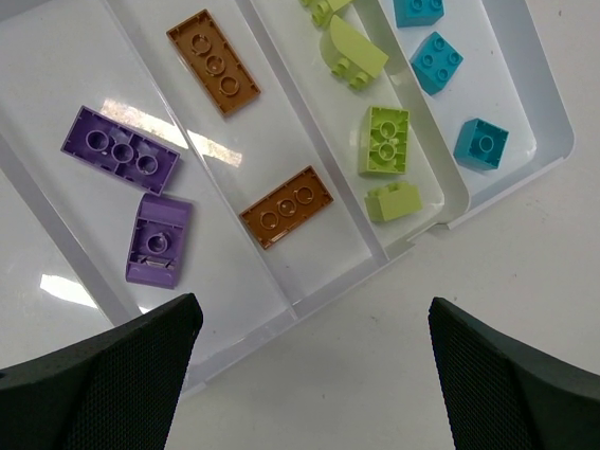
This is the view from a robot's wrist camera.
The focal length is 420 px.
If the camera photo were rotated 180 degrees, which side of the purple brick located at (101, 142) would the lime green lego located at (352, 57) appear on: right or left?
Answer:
left
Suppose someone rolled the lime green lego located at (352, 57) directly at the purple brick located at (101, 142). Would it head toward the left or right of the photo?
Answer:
left
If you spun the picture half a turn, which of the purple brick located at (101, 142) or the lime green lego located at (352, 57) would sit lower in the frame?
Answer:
the lime green lego
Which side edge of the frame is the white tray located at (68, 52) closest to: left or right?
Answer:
left
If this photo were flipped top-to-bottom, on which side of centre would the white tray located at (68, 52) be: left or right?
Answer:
left
